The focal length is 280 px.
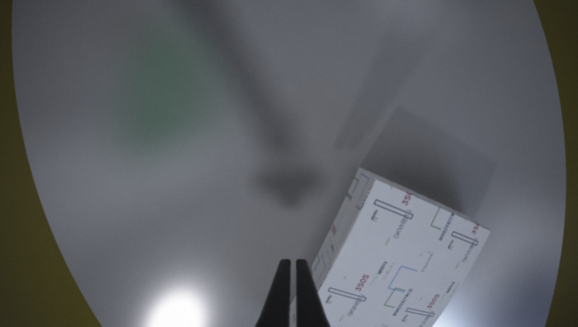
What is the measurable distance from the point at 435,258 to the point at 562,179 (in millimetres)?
200

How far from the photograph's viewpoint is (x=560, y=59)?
0.839 metres

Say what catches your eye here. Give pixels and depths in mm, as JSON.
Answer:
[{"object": "box", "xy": [392, 257], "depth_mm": 160}]

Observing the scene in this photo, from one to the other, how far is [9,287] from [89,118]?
6.760 feet

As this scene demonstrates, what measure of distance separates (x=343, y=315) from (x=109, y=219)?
19.7 cm

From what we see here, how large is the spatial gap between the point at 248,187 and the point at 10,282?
6.825 ft

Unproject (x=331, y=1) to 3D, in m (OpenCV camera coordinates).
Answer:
(0.030, -0.115, 0.172)

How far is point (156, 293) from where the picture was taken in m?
0.206

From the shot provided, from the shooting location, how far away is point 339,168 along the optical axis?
190 mm

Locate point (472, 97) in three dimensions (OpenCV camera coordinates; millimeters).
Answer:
(144, -52, 182)

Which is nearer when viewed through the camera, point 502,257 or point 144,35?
point 144,35

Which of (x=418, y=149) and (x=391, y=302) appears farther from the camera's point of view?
(x=418, y=149)

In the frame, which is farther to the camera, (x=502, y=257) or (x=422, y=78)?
(x=502, y=257)

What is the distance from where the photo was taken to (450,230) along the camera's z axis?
15.8cm

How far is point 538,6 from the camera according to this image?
2.629ft

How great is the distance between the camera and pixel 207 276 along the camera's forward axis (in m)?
0.202

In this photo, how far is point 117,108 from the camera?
18.2cm

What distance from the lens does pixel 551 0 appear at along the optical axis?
790 mm
